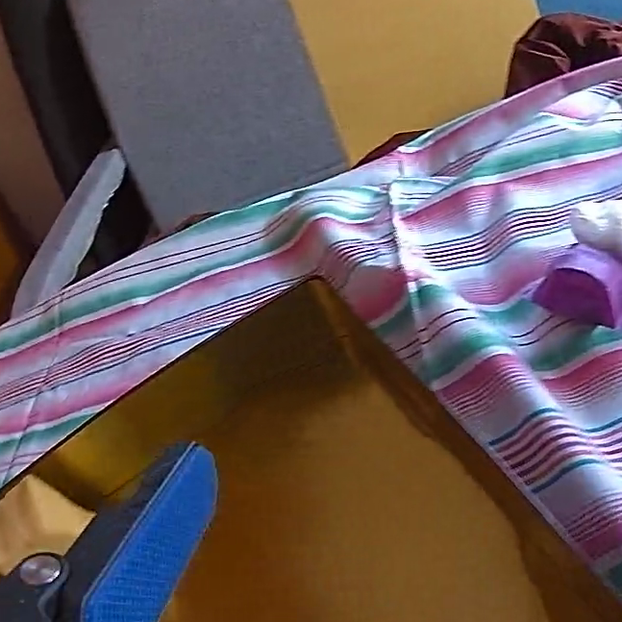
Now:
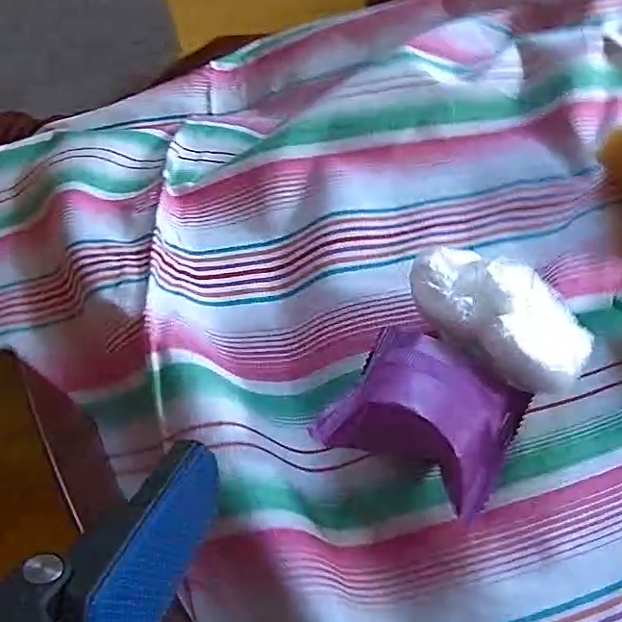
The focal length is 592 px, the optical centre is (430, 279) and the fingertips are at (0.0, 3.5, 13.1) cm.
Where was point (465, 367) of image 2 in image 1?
[609, 258]
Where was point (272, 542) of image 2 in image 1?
[498, 362]
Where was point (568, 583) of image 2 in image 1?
out of view
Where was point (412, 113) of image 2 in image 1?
[555, 150]
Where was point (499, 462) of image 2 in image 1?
out of view
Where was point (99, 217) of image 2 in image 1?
[348, 230]
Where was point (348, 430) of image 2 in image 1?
[542, 295]
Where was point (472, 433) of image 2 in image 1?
[618, 291]
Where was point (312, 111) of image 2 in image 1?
[487, 157]
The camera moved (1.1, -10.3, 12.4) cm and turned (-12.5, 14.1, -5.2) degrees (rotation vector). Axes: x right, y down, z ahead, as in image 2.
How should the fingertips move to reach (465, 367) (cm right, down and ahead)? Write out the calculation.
In image 1: (609, 258)
Lens distortion: small
Without the rotation = (609, 258) rotated by (12.5, -14.1, 5.2) degrees = (468, 139)
Disparity in y = 139 - 367 = -228 px
Pixels from centre = 139 - 279 = -140 px
Depth = (focal length * move down - pixels from centre * move ahead) / disparity = (592 * (-10.3) - (-140) * 12.4) / (-228) = (-6097.6 - (-1736)) / (-228) = -4361.6 / (-228) = 19.1 cm
Right of the camera = (x - centre x) * depth / focal length = (465 - 430) * 19.1 / 592 = 1.1 cm
Down from the camera = (y - centre y) * depth / focal length = (367 - 279) * 19.1 / 592 = 2.8 cm
Offset = (right, down, depth) - fingertips = (1.1, 2.8, 19.1) - (0.0, 3.5, 13.1) = (1.1, -0.7, 6.0) cm
If I closed now, would that point be between the fingertips? no
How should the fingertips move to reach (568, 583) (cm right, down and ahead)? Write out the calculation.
In image 1: out of view, so can't triangulate
Depth: about 17.2 cm
Right of the camera: about 4.5 cm
Down from the camera: about 10.0 cm
Offset = (right, down, depth) - fingertips = (4.5, 10.0, 17.2) - (0.0, 3.5, 13.1) = (4.5, 6.5, 4.1) cm
If I closed now, would that point be between the fingertips? no
